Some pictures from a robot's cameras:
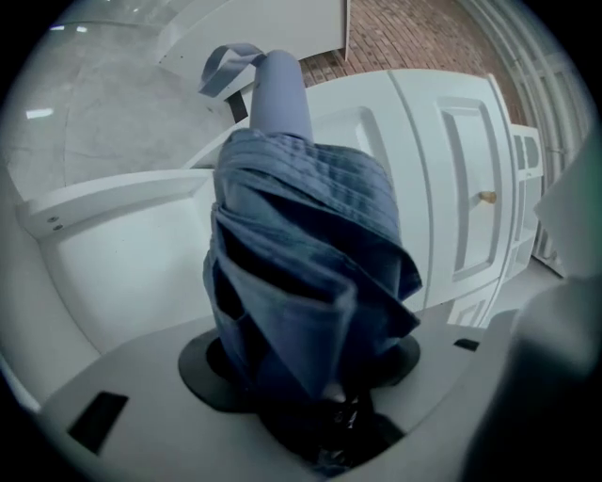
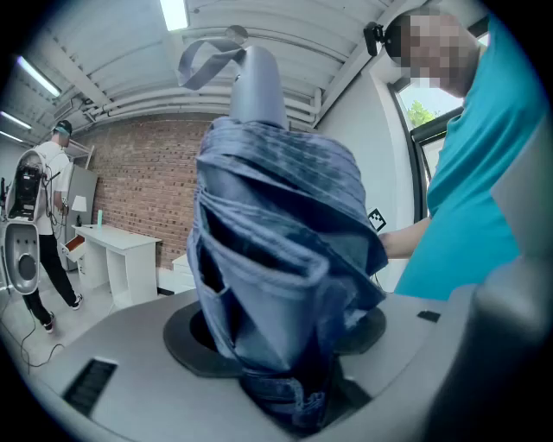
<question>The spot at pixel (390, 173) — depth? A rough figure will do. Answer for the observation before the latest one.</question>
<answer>142 millimeters</answer>
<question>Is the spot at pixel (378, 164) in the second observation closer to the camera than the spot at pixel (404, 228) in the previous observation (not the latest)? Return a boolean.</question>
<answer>false</answer>
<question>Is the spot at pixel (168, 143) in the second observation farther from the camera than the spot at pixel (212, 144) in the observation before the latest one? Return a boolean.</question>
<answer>true</answer>
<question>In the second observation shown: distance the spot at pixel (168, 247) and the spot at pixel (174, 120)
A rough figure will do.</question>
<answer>1772 millimeters</answer>
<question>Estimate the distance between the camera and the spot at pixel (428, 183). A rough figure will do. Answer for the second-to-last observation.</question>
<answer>134 millimeters</answer>
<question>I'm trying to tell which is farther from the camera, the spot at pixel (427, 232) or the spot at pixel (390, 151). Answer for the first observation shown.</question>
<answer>the spot at pixel (427, 232)</answer>
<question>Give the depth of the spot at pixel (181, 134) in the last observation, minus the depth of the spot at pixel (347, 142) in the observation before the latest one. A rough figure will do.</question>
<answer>1199 millimeters</answer>
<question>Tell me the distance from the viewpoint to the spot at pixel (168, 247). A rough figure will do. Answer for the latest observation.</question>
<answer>1322 millimeters</answer>
